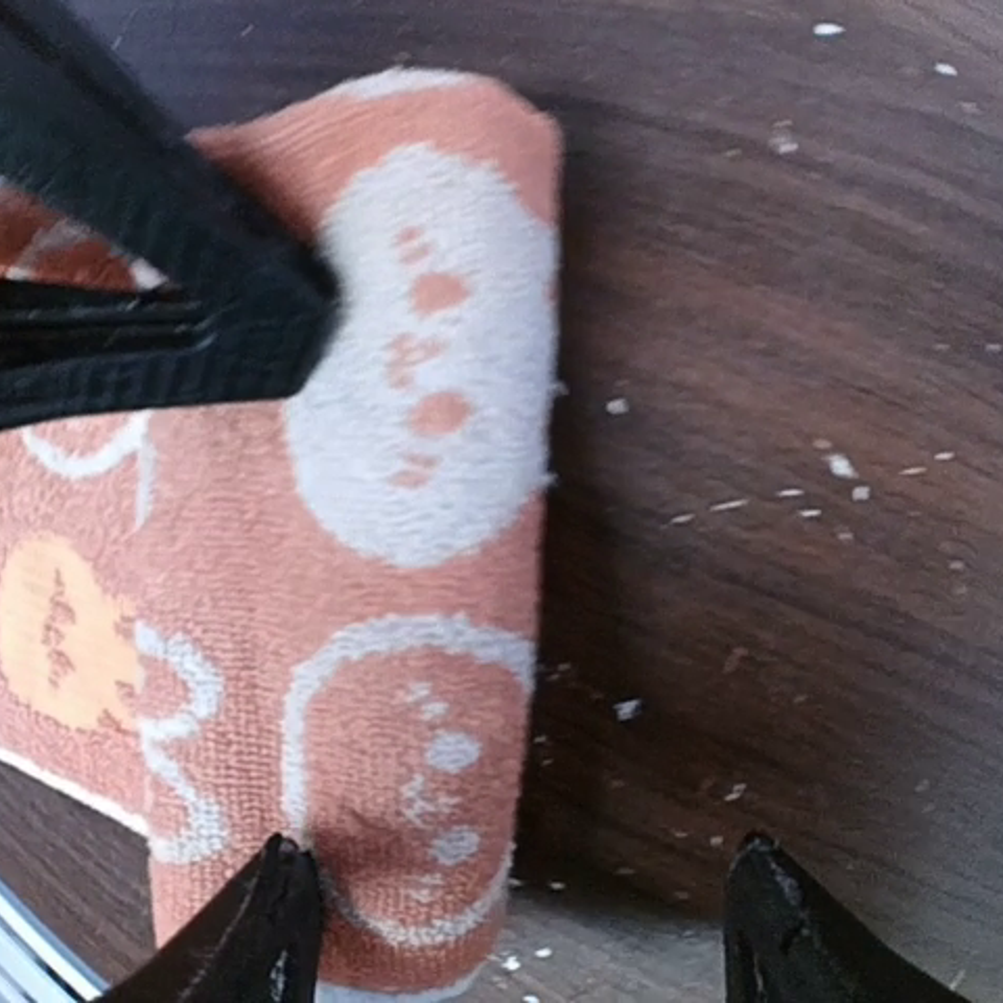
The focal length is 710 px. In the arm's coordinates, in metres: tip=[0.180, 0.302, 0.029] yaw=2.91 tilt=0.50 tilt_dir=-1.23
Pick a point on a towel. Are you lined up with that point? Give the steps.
Towel: pixel (241, 621)
Going straight down, the gripper lands at: (517, 876)
Error right in the image ≈ -0.036 m
Error up in the image ≈ 0.039 m
Image right, in the arm's axes = (cos(yaw), sin(yaw)) = (cos(2.91), sin(2.91)) = (-0.973, 0.230)
Image up, in the arm's axes = (-sin(yaw), cos(yaw)) = (-0.230, -0.973)
Move = error right × image right + error up × image up = -0.036 × (-0.973, 0.230) + 0.039 × (-0.230, -0.973) = (0.026, -0.046) m
Target = tip + move = (0.180, 0.302) + (0.026, -0.046) = (0.206, 0.256) m
Length of the move = √(0.026² + (-0.046)²) = 0.053 m
Lined up (within 0.02 m)? 0.053 ≥ 0.02, so no
